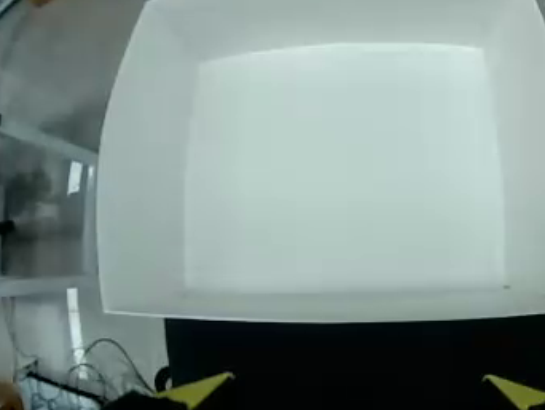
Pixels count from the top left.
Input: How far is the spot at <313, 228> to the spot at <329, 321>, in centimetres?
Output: Around 15.3 centimetres
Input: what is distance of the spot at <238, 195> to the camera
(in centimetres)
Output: Around 37.7 centimetres
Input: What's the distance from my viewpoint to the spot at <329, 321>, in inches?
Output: Around 8.1 inches
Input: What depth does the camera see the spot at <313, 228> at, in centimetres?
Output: Around 35.0 centimetres
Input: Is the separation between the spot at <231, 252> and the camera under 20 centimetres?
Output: No
